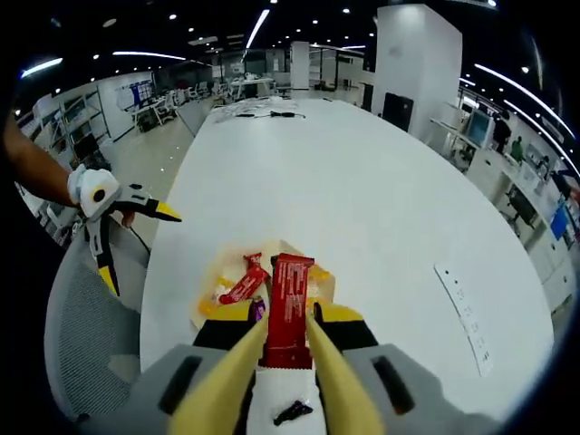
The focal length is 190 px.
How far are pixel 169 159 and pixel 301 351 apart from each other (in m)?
3.405

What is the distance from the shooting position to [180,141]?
123.77 inches

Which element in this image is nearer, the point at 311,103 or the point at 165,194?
the point at 311,103

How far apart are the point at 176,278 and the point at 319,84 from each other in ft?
21.906

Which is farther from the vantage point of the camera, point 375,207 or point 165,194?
point 165,194

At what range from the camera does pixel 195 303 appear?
10.63 inches

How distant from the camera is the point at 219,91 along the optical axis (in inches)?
195.85

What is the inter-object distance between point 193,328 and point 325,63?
6786 millimetres

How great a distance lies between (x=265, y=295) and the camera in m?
0.279

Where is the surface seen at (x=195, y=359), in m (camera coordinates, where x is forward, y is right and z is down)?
(0.050, -0.034, 0.051)

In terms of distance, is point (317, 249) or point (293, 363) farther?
point (317, 249)

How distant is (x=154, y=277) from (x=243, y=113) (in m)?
1.068

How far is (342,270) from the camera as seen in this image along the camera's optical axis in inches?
12.43

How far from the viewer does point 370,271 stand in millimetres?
311

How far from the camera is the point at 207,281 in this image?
0.902ft

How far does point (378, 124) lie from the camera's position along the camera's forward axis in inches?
37.85

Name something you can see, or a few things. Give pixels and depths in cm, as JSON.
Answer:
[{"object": "cream hexagonal tray", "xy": [217, 276], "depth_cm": 28.9}, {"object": "red foil-wrapped snack bar", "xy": [289, 309], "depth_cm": 12.3}, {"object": "white bench", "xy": [362, 180], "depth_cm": 51.2}]

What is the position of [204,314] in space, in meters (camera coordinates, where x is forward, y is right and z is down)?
(0.240, -0.124, 0.141)
